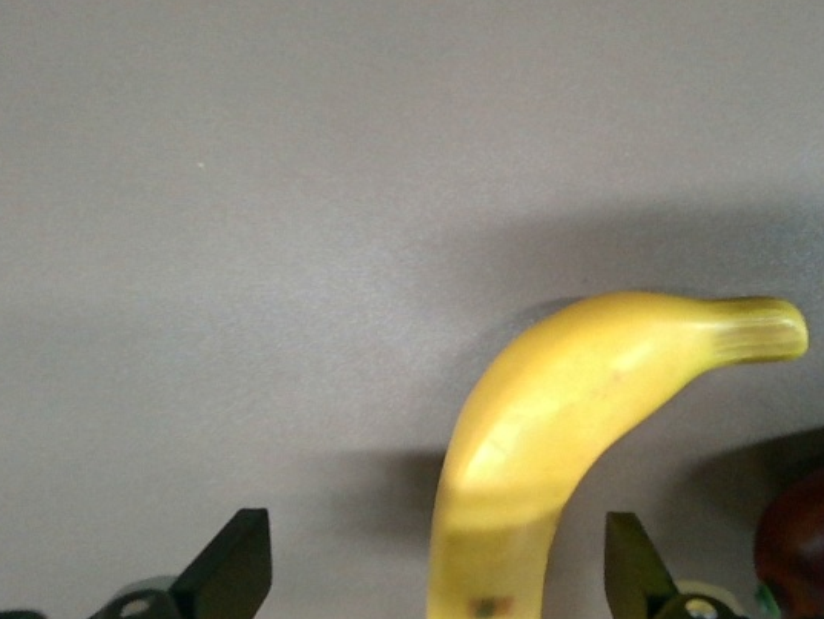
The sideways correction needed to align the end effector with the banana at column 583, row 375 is 4 centimetres to the right.
